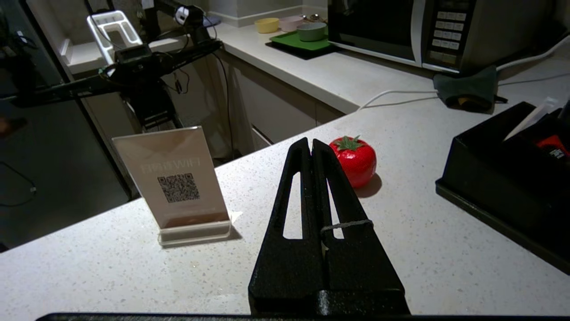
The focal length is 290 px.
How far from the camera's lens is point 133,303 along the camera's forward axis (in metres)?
0.327

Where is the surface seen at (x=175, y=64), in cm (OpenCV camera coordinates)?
(-45.7, -40.4, 118.4)

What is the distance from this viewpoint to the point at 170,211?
385mm

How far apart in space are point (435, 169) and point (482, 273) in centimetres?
17.7

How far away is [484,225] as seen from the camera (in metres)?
0.365

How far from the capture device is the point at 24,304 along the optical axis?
1.113 ft

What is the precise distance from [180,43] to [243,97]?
409mm

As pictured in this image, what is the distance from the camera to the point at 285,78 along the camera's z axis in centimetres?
89.9

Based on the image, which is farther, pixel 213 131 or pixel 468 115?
pixel 213 131

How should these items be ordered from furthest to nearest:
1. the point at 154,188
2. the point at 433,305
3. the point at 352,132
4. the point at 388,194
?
1. the point at 352,132
2. the point at 388,194
3. the point at 154,188
4. the point at 433,305

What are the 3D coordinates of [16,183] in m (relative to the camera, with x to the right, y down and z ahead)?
(-1.294, 0.098, 1.374)

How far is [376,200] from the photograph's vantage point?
1.365ft

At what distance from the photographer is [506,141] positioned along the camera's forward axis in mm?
360

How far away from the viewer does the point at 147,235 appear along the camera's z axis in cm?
40.7

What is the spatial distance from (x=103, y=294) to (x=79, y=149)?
141.5 cm

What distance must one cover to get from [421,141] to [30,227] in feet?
6.167

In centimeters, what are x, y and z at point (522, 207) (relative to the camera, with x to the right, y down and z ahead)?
(26.0, 4.9, 31.9)

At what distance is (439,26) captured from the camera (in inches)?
25.14

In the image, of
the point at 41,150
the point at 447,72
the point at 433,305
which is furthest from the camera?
the point at 41,150

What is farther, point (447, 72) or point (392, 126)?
point (447, 72)

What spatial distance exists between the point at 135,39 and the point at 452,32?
108.9cm

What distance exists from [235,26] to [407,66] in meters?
0.989

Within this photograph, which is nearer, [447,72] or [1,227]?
[447,72]
